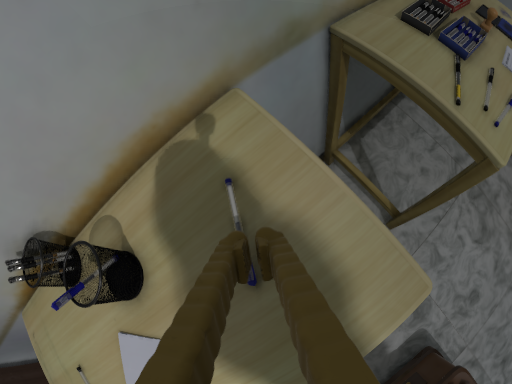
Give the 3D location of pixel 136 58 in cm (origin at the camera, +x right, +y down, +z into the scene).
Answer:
(-15.6, -17.4, 25.9)

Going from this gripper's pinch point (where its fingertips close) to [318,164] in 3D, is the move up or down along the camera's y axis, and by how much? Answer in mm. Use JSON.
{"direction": "up", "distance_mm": 94}

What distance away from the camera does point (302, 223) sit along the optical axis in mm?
312

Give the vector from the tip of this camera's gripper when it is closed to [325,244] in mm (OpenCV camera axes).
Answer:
(91, 11, 71)

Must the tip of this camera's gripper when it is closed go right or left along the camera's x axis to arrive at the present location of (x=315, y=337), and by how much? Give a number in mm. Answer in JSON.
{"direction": "right", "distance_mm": 25}

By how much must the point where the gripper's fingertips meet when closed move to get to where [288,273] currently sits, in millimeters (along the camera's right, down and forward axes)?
(22, -8, -89)

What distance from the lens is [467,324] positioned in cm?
72.1

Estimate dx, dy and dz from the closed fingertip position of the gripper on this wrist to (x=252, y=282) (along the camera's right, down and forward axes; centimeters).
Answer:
(-0.2, 5.8, 6.6)

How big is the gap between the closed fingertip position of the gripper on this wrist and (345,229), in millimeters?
137

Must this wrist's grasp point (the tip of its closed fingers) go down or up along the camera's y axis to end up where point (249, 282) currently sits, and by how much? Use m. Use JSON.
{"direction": "down", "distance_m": 0.058}

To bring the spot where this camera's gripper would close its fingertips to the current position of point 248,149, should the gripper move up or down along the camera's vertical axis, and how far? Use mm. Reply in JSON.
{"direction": "up", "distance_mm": 119}

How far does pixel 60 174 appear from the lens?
11.59 inches

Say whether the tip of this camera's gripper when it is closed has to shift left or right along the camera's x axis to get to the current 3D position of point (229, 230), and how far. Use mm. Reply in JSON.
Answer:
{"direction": "left", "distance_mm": 34}

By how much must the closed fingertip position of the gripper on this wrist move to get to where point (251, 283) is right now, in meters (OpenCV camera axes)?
(-0.003, 0.059, 0.065)

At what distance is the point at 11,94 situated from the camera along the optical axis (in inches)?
6.43

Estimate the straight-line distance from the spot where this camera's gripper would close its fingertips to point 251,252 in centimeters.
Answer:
9.1

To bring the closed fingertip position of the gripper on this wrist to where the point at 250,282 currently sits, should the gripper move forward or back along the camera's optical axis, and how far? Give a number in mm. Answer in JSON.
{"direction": "forward", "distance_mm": 66}
